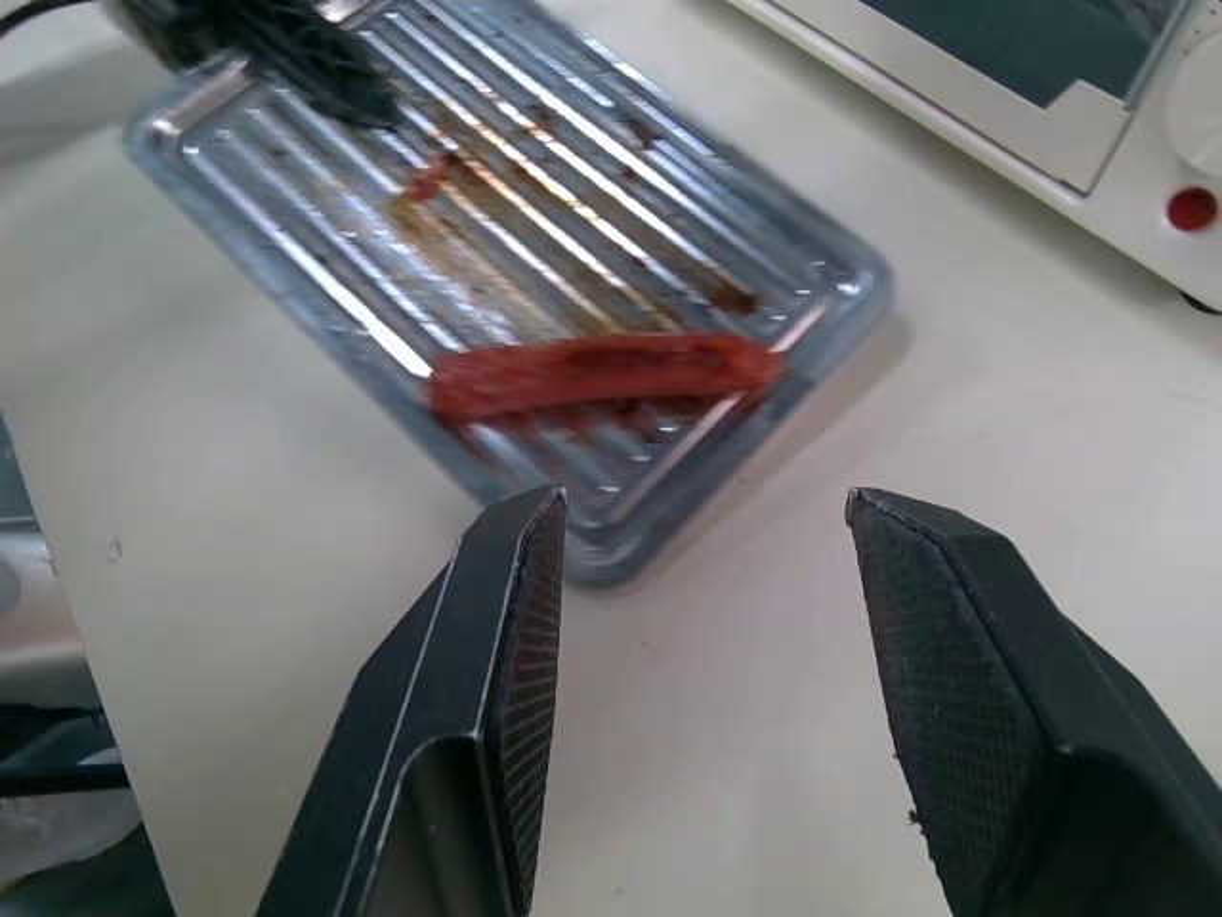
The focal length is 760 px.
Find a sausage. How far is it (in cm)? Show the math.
Position in the image: (602, 373)
Endpoints: (427, 390), (781, 354)
Apparent size = sqrt((781 - 427)^2 + (390 - 354)^2) = 356 px
Physical size: about 11.0 cm
Depth = focal length * physical size / apparent size = 760 * 11.0 / 356 = 23.5 cm
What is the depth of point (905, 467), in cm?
22.2
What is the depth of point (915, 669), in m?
0.078
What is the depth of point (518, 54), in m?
0.305
